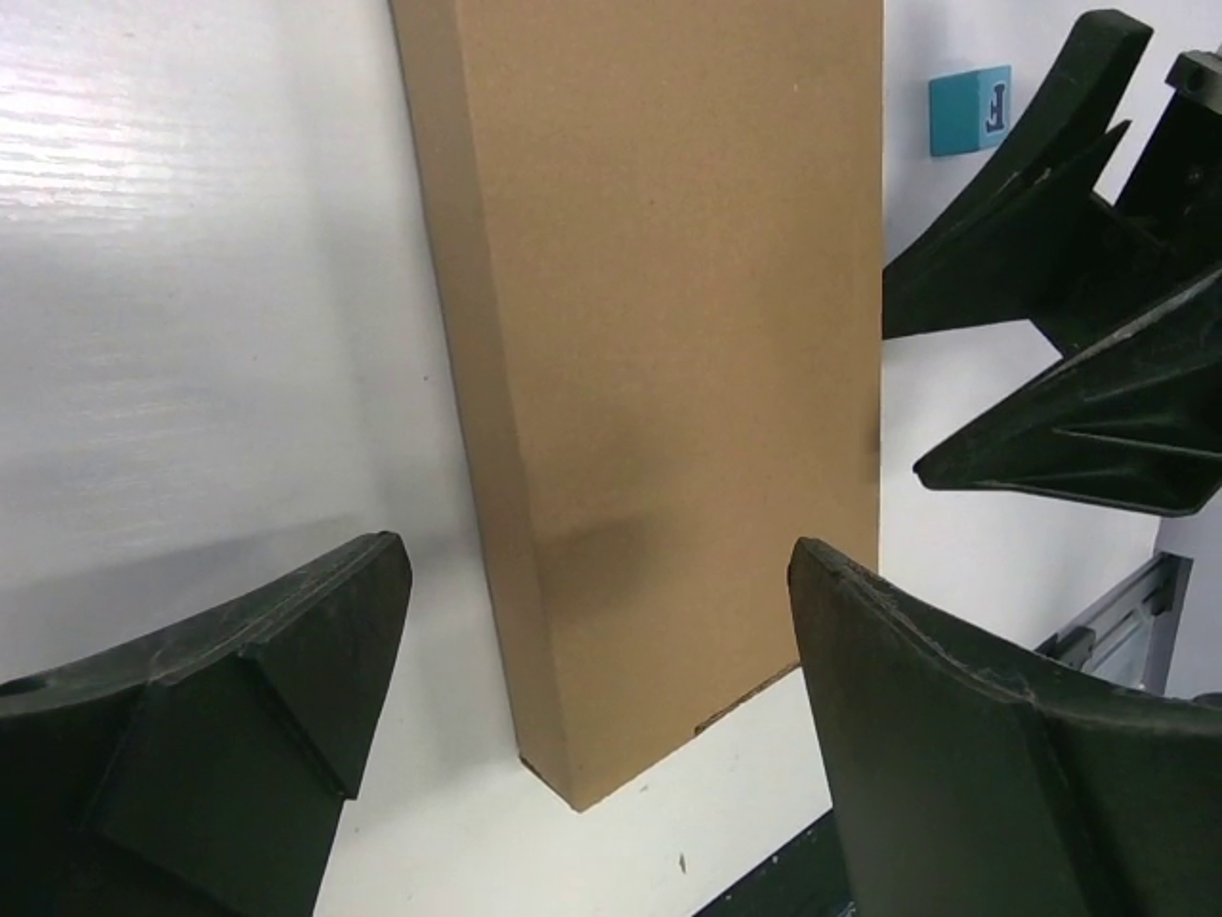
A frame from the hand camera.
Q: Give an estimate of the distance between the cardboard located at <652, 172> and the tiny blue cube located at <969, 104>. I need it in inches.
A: 7.4
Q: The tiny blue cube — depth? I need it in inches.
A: 11.1
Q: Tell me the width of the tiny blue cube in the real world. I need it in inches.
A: 1.3
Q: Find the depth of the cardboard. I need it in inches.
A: 6.4
